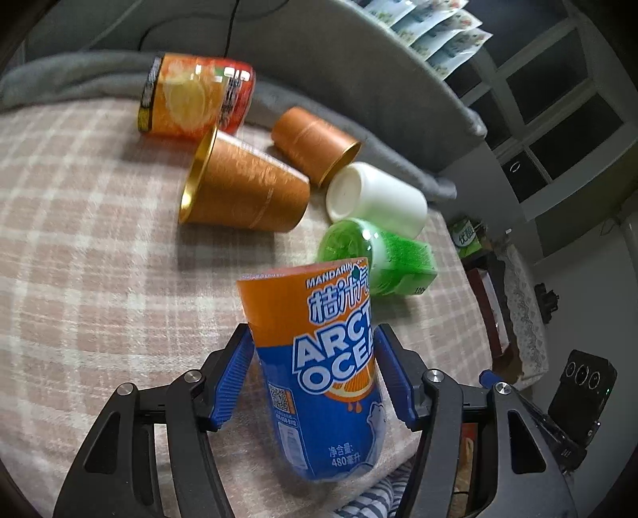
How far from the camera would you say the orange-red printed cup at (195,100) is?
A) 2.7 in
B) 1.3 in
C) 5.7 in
C)
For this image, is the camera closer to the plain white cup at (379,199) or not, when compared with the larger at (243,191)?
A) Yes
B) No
B)
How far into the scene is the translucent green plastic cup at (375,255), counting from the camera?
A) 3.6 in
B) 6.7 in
B)
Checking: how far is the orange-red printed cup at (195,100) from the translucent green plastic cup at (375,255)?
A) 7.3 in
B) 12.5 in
A)
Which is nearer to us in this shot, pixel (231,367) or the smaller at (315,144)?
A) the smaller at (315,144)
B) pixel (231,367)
B)
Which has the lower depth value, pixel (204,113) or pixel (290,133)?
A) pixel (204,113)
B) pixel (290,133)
A)
